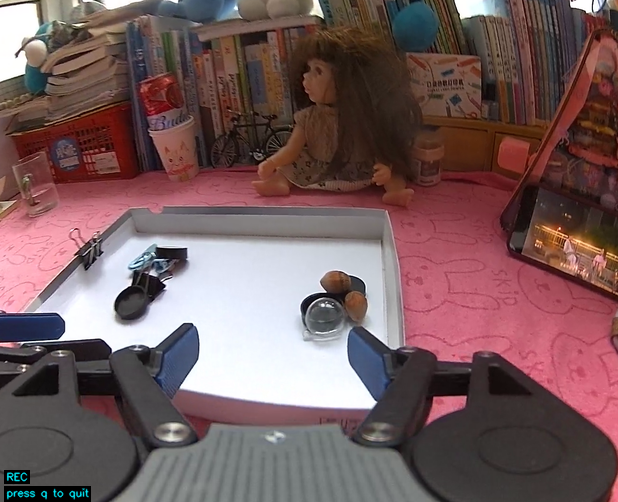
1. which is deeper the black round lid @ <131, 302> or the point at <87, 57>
Probably the point at <87, 57>.
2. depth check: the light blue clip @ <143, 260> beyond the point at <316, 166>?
Nope
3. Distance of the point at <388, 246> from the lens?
32.1 cm, roughly.
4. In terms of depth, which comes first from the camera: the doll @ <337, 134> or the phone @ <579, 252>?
The phone is nearer.
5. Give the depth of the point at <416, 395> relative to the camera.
That's 7.1 cm.
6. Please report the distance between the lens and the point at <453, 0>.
It's 42.7 cm away.
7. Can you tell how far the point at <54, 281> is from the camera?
Depth: 26.6 cm.
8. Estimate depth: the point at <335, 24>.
It's about 47.5 cm away.
